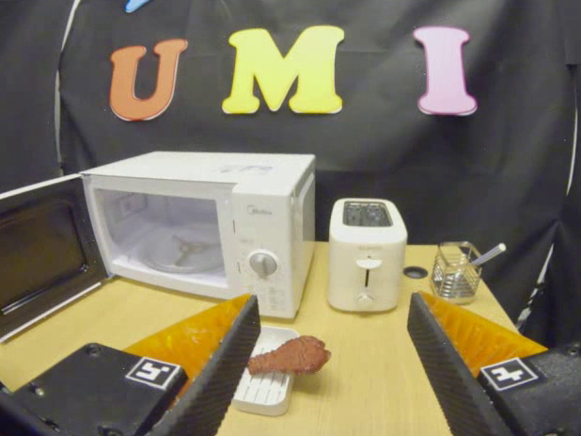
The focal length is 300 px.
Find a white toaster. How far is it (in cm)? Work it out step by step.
Location: (366, 254)
Endpoints: (328, 254), (404, 257)
Size in pixels = sqrt((404 - 328)^2 + (257 - 254)^2) = 76 px
Physical size: about 12.1 cm
Depth = focal length * physical size / size in pixels = 300 * 12.1 / 76 = 47.8 cm
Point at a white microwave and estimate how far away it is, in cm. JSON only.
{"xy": [261, 212], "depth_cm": 39.0}
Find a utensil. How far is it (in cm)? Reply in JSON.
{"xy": [457, 271], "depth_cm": 48.0}
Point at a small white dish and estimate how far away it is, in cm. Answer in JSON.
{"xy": [267, 394], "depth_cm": 25.4}
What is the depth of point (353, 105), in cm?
80.9
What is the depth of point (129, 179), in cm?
43.2
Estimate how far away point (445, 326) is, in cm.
10.7
